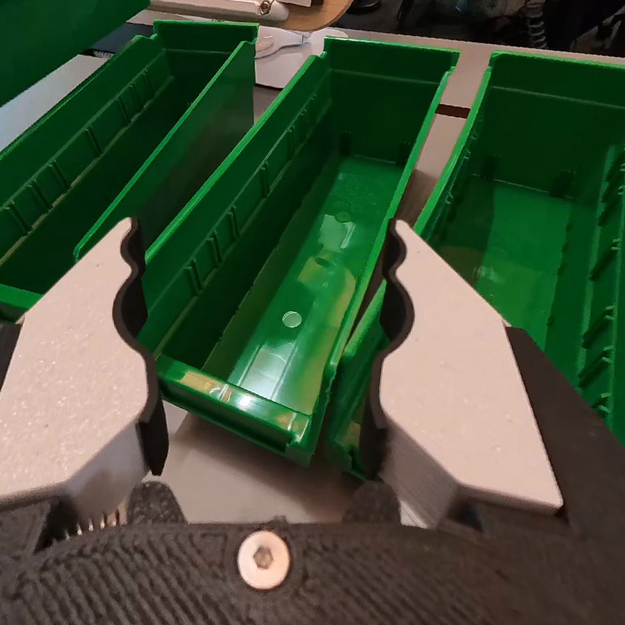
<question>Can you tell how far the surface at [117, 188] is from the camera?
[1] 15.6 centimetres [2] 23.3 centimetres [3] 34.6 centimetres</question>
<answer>[3] 34.6 centimetres</answer>
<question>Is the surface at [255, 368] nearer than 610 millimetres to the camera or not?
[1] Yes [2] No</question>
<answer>[1] Yes</answer>
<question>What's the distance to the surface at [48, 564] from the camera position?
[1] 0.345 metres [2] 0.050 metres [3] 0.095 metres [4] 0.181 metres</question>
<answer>[2] 0.050 metres</answer>
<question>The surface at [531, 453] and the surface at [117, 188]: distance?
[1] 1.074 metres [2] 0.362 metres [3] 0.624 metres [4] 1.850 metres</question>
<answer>[2] 0.362 metres</answer>
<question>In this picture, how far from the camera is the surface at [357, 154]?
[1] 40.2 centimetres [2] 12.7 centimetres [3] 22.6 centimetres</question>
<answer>[1] 40.2 centimetres</answer>
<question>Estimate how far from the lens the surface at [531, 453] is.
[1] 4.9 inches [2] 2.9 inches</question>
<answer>[2] 2.9 inches</answer>
